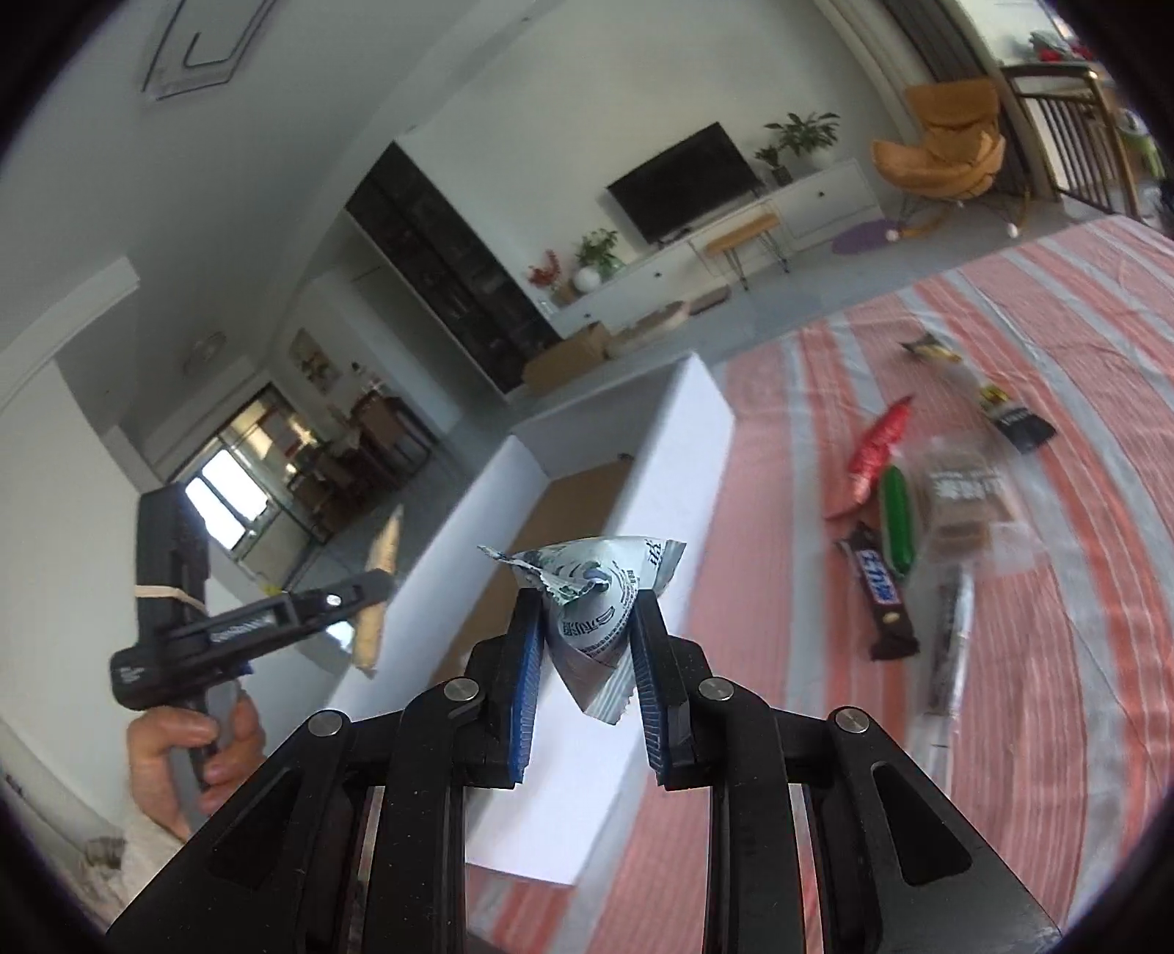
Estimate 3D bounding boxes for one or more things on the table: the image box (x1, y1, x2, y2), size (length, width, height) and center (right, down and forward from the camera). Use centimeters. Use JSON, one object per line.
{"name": "dark chocolate bar wrapper", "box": [840, 522, 919, 660], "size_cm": [10.0, 2.8, 1.7], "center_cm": [18.3, 7.0, 23.6]}

